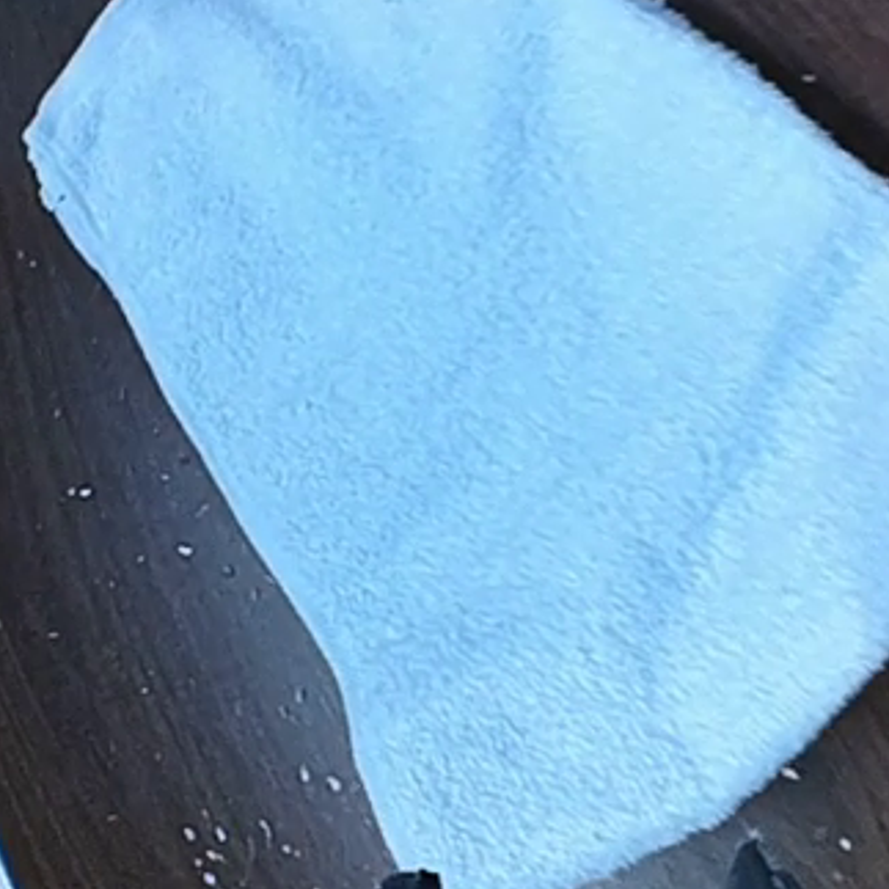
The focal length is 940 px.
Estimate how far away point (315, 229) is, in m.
0.242
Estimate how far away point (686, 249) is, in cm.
20.1
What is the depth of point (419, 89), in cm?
23.5
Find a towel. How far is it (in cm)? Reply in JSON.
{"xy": [609, 419], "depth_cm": 20.3}
